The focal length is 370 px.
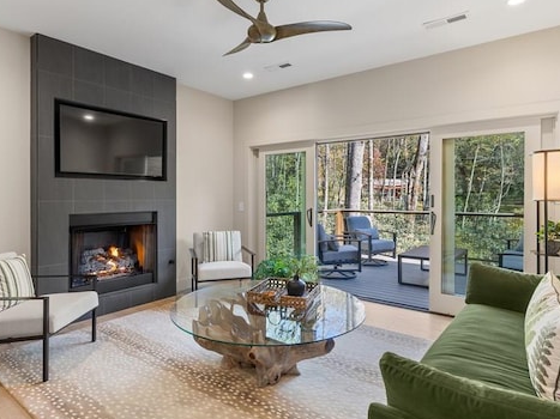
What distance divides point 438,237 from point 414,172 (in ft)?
13.5

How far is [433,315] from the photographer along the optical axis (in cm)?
395

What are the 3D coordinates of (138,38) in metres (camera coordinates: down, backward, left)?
(-1.61, -3.43, 1.34)

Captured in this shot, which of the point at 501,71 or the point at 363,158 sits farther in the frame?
the point at 363,158

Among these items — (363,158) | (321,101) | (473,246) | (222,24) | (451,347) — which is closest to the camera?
(451,347)

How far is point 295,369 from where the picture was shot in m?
2.59

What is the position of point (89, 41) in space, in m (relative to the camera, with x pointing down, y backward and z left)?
(-1.62, -3.47, 1.83)

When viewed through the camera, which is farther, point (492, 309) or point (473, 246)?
point (473, 246)

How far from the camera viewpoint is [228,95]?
209 inches

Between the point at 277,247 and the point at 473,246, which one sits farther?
the point at 277,247

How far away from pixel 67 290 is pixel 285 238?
2.79m

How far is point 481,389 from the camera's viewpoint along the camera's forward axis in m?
1.13

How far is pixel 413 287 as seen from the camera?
5.15 m

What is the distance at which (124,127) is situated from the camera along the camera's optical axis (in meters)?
4.07

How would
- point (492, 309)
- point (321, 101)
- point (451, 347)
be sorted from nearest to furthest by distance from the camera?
1. point (451, 347)
2. point (492, 309)
3. point (321, 101)

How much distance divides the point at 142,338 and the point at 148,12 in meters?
2.72

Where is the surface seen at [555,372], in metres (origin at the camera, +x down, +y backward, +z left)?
(0.58, -1.36, -0.98)

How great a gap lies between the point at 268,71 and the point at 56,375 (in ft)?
11.8

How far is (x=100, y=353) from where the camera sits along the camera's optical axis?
286cm

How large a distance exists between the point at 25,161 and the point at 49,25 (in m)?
1.23

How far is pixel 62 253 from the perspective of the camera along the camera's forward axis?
3.54 m

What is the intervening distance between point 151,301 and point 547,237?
13.1 feet

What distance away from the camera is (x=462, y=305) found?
3814mm
